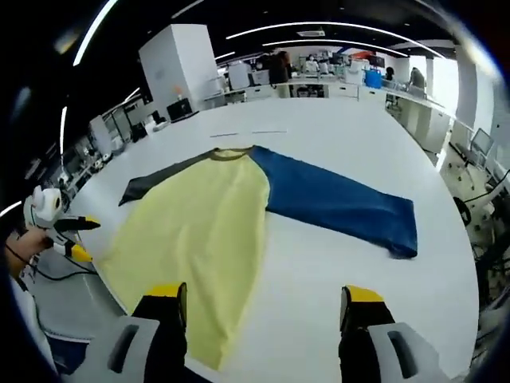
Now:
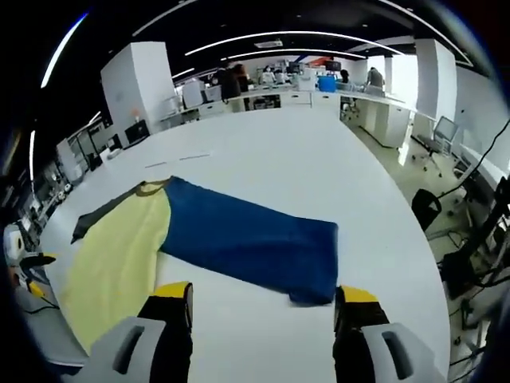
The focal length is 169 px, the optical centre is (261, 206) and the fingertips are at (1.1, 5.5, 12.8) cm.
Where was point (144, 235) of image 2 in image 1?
[239, 195]
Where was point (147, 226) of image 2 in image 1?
[239, 186]
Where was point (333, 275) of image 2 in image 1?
[415, 238]
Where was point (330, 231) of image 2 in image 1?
[409, 206]
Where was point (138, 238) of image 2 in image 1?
[229, 198]
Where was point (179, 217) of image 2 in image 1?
[278, 181]
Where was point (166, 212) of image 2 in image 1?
[260, 175]
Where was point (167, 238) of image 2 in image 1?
[270, 199]
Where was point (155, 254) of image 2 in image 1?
[264, 211]
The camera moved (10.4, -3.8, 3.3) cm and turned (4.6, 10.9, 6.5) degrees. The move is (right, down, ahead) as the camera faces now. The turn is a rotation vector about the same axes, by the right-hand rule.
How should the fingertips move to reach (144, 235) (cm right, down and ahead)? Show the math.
In image 1: (239, 195)
Lens distortion: too large to triangulate
Depth ≈ 22.9 cm
Right of the camera ≈ -19.4 cm
Down from the camera ≈ 4.9 cm
Offset = (right, down, depth) - fingertips = (-19.4, 4.9, 22.9) - (1.1, 5.5, 12.8) = (-20.5, -0.6, 10.1) cm
Between the fingers? no
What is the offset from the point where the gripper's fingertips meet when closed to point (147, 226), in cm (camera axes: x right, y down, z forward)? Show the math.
In image 1: (239, 186)
Lens distortion: too large to triangulate
Depth ≈ 24.3 cm
Right of the camera ≈ -19.8 cm
Down from the camera ≈ 3.5 cm
Offset = (right, down, depth) - fingertips = (-19.8, 3.5, 24.3) - (1.1, 5.5, 12.8) = (-20.9, -2.0, 11.5) cm
Between the fingers? no
